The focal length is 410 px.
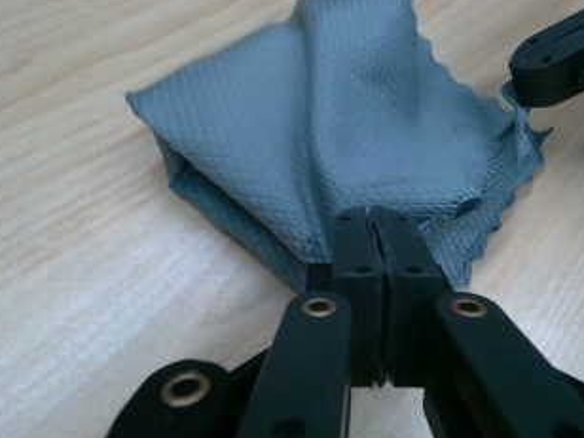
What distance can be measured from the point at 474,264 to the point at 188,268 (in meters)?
0.095

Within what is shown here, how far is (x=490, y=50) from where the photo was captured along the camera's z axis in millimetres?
199

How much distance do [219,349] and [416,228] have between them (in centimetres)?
6.7

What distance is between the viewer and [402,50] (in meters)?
0.140

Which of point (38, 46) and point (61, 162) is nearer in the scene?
point (61, 162)

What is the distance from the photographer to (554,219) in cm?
15.0

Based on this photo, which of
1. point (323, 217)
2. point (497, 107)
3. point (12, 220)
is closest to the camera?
point (323, 217)

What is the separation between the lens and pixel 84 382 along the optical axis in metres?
0.114

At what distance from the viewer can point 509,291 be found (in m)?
0.134

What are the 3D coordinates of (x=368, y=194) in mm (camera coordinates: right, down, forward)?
(21, -7, 108)

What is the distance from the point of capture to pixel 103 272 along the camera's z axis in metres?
0.129

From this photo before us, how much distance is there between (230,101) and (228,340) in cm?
6.9

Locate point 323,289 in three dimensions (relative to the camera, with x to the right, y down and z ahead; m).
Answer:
(0.006, 0.014, 0.079)

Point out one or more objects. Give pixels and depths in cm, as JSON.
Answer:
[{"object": "cloth", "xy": [344, 112], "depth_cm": 12.4}]

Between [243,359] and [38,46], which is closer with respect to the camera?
[243,359]

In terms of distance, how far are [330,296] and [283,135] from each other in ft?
0.187

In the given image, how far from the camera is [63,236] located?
13.4cm

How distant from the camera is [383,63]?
0.451 ft
